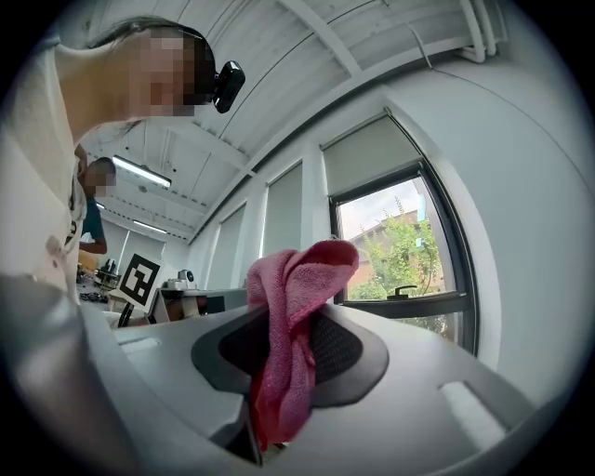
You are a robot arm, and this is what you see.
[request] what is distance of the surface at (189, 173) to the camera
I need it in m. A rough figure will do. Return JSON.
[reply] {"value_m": 2.0}
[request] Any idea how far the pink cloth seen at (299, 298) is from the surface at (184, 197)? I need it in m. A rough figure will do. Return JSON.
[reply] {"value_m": 3.7}
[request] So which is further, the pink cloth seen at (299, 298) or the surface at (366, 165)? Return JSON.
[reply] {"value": "surface at (366, 165)"}
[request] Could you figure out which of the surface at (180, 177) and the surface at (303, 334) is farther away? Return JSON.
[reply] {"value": "surface at (180, 177)"}
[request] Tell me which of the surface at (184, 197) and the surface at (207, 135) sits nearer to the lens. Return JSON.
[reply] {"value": "surface at (207, 135)"}
